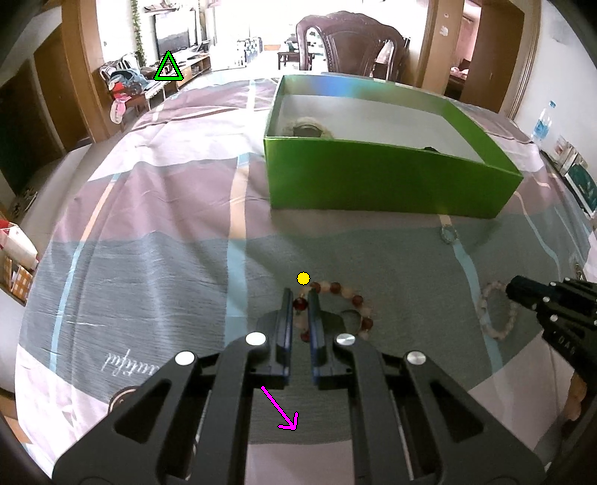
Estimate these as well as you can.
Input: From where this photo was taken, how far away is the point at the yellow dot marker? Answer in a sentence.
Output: The depth of the point at the yellow dot marker is 167 millimeters.
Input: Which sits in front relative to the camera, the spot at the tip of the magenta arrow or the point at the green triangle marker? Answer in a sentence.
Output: Of the spot at the tip of the magenta arrow and the point at the green triangle marker, the shallower in depth is the spot at the tip of the magenta arrow.
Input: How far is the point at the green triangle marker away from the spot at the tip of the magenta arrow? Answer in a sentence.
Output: A string stretched from the point at the green triangle marker to the spot at the tip of the magenta arrow would measure 4103 millimeters.
